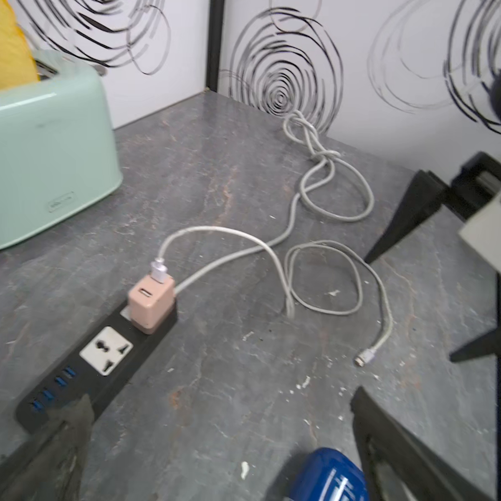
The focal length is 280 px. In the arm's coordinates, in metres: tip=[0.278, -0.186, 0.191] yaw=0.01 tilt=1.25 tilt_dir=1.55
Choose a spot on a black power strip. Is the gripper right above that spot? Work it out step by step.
Black power strip: at (72, 380)
Spot straight below the gripper: (197, 490)
Offset right in the image ≈ -0.113 m
Offset up in the image ≈ 0.066 m
Image right, in the arm's axes = (cos(yaw), sin(yaw)) = (cos(0.01), sin(0.01)) = (1.000, 0.010)
Image up, in the arm's axes = (-sin(yaw), cos(yaw)) = (-0.010, 1.000)
Move = offset right · image right + offset up · image up = -0.113 · (1.000, 0.010) + 0.066 · (-0.010, 1.000) = (-0.114, 0.065) m
New position = tip + move = (0.278, -0.186) + (-0.114, 0.065) = (0.164, -0.121) m
Length of the move = √((-0.114)² + 0.065²) = 0.131 m
Lined up (within 0.02 m)? 0.131 ≥ 0.02, so no
